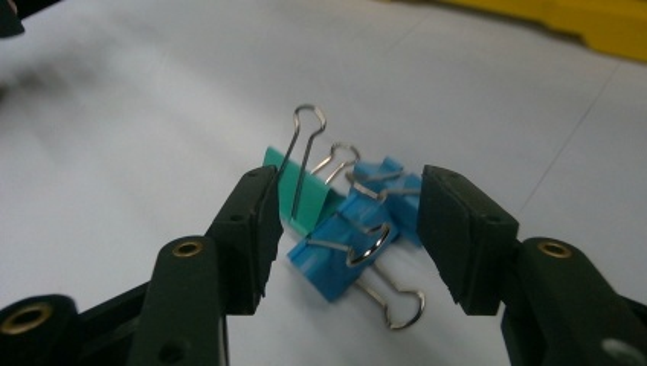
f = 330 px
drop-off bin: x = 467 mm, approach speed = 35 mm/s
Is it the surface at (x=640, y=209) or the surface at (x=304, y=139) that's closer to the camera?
The surface at (x=640, y=209).

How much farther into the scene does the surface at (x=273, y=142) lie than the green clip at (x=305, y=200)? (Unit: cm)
4.6 centimeters.

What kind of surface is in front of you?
It is a plain, pale white or grey flat surface with a thin line across it.

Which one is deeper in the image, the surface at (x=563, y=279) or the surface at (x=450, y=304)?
The surface at (x=450, y=304).

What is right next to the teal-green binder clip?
Blue binder clips

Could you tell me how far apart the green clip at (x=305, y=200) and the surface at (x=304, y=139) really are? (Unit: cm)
5.5 centimeters.

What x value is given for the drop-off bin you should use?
467 mm

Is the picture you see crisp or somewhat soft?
Somewhat soft and blurry

